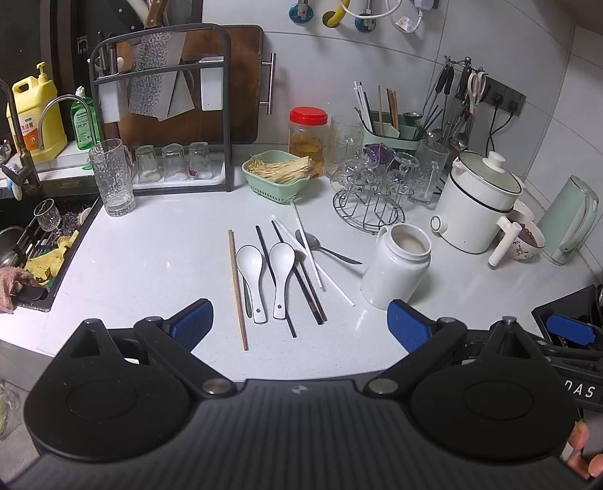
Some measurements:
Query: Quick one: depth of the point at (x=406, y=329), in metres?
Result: The point at (x=406, y=329) is at a depth of 0.119 m.
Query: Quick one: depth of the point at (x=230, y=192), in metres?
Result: The point at (x=230, y=192) is at a depth of 0.621 m.
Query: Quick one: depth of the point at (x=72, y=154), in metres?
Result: The point at (x=72, y=154) is at a depth of 0.635 m.
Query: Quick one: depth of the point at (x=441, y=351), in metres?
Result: The point at (x=441, y=351) is at a depth of 0.074 m.
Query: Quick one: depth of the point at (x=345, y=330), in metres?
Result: The point at (x=345, y=330) is at a depth of 0.398 m.
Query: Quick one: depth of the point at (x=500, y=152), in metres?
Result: The point at (x=500, y=152) is at a depth of 0.806 m.
